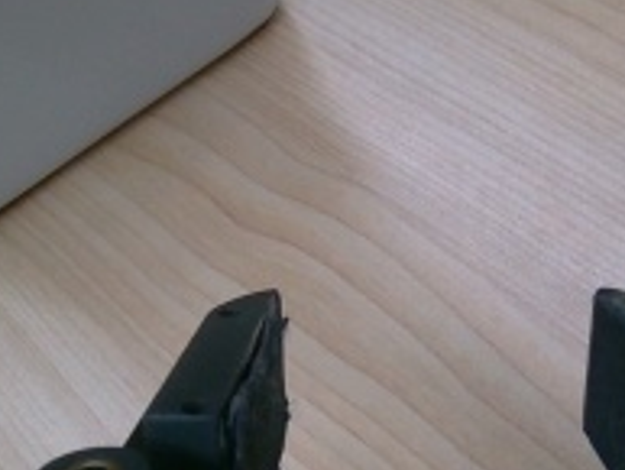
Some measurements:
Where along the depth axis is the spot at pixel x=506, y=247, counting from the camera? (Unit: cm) 19.5 centimetres
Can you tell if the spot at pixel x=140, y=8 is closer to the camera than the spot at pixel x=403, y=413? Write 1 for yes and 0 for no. 0
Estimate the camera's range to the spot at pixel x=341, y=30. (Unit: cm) 24.2 centimetres
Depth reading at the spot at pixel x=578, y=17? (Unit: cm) 22.1 centimetres
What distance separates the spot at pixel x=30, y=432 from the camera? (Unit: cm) 20.9 centimetres
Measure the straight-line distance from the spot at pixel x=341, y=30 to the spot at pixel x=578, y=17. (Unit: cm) 7.7 centimetres
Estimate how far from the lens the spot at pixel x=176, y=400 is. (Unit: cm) 7.4 centimetres
